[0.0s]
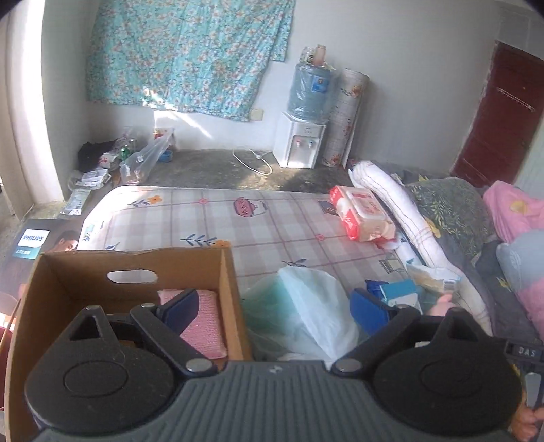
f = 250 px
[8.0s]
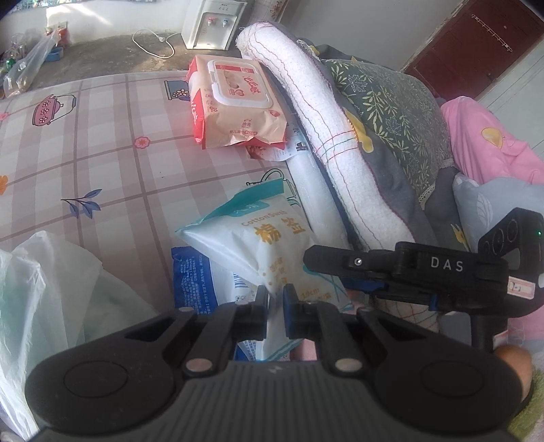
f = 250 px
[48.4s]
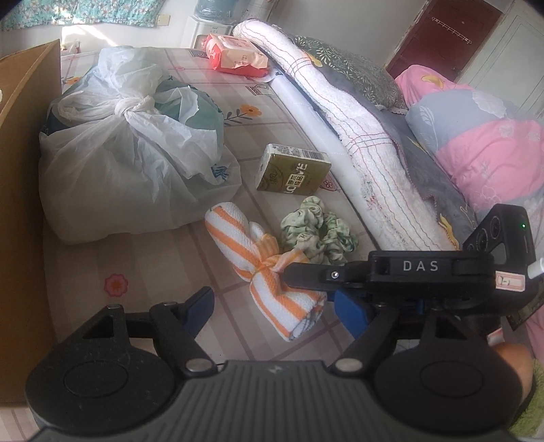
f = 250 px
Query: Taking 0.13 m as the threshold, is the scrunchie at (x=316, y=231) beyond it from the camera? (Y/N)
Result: Y.
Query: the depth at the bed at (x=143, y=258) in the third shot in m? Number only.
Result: 0.20
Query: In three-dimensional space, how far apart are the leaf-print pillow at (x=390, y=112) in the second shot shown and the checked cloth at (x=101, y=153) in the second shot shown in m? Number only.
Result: 0.41
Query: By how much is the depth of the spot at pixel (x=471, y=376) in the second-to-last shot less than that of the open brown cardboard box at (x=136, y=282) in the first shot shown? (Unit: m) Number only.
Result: 0.29
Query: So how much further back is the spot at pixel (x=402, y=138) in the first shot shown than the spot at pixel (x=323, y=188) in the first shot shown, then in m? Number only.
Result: 0.35
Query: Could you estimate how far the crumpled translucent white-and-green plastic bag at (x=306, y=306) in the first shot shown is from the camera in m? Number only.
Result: 0.29
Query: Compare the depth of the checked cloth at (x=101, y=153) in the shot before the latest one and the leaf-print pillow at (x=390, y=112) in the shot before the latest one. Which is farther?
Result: leaf-print pillow
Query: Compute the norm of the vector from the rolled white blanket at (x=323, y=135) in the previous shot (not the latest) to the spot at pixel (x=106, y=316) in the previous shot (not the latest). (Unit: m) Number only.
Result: 0.29
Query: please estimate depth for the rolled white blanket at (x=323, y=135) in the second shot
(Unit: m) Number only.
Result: 0.29
